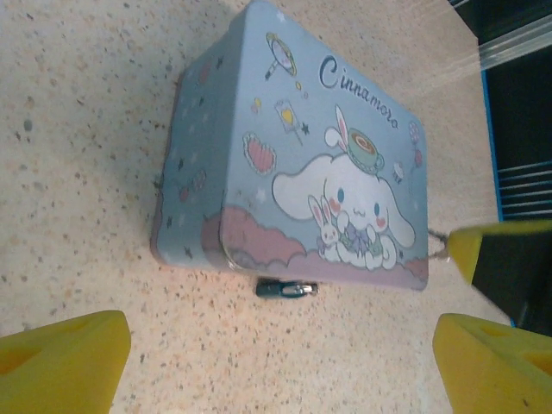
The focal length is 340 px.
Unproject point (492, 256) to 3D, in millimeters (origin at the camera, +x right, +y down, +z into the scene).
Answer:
(133, 31, 205)

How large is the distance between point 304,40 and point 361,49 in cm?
22.2

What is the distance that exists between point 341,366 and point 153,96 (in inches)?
9.60

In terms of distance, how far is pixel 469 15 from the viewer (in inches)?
24.84

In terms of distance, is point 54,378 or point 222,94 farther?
point 222,94

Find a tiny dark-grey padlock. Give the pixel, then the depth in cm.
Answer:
(286,289), 21.1 cm

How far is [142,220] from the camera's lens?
0.181m

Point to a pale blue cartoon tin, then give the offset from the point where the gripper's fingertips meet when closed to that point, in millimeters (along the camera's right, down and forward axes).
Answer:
[293,155], offset (7, -58, 65)

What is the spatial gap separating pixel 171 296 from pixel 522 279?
20.2 centimetres

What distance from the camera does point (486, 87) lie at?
722mm

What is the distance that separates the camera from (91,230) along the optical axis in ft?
0.538

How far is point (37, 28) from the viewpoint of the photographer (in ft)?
0.525

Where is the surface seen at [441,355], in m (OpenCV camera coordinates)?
(0.045, 0.040, 0.090)

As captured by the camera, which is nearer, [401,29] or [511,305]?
[511,305]

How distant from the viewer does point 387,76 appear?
0.396m

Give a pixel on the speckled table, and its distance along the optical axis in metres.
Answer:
[86,216], 0.163 metres

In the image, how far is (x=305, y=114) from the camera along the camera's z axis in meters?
0.167

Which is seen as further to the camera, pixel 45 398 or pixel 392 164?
pixel 392 164

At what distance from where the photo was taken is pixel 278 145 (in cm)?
15.3

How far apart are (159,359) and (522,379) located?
16.5 centimetres
